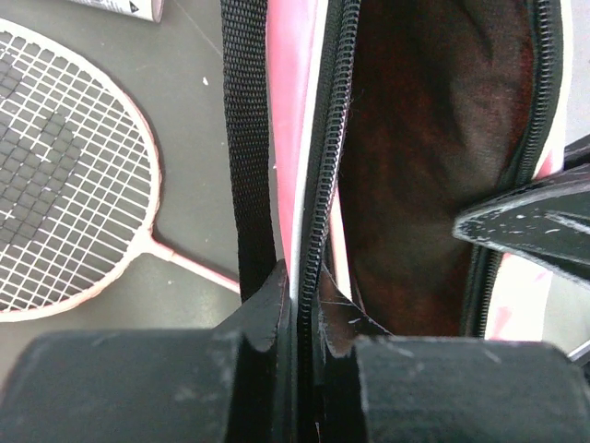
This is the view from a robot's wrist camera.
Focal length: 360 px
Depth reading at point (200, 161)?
29.2 cm or so.

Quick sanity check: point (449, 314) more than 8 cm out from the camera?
yes

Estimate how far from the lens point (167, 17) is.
Close to 28.3 cm.

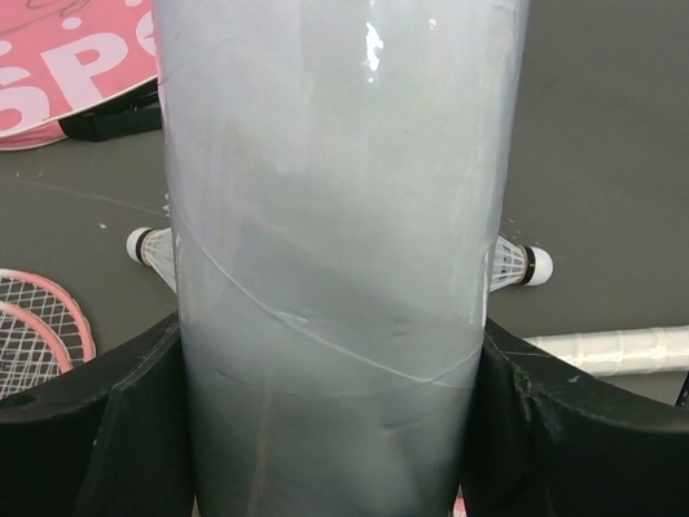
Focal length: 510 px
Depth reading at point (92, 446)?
6.9 cm or so.

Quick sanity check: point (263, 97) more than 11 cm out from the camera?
no

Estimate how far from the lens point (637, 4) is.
Close to 49.6 cm.

